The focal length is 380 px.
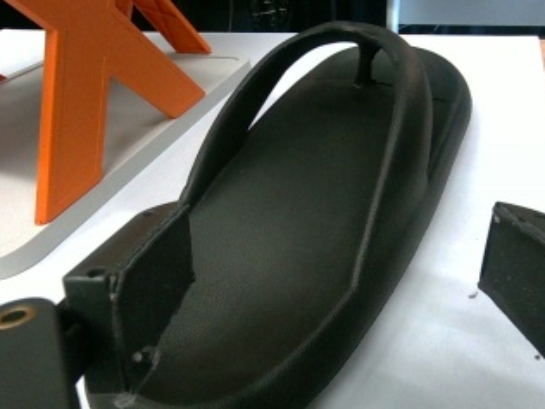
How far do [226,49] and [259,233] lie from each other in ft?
0.967

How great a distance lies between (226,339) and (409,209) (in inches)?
3.18

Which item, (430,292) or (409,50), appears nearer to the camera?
(430,292)

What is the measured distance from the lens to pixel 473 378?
0.383ft

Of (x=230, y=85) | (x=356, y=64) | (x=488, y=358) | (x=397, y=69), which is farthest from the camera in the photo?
(x=230, y=85)

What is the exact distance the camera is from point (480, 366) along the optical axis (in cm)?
11.9

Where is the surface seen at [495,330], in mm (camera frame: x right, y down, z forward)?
(80, 45, 128)

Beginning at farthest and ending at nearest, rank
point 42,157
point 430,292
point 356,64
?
point 356,64, point 42,157, point 430,292

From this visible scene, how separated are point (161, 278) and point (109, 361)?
1.8 centimetres

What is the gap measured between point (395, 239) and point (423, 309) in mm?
31

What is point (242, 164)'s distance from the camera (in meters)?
0.194

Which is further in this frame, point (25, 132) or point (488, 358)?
point (25, 132)

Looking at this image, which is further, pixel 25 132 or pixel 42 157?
pixel 25 132

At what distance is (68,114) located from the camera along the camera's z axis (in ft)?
0.631

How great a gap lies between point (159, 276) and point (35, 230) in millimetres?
145

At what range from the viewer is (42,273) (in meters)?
0.184

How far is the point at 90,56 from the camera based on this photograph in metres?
0.198

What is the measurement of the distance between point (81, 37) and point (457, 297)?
0.692 feet

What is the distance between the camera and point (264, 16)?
4.489ft

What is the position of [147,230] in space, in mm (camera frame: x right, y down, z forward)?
(-26, 5, 81)

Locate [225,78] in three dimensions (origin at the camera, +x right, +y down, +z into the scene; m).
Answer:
(-0.038, -0.102, 0.307)

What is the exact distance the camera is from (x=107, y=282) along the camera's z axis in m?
0.064

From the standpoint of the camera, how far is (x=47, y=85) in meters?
0.186
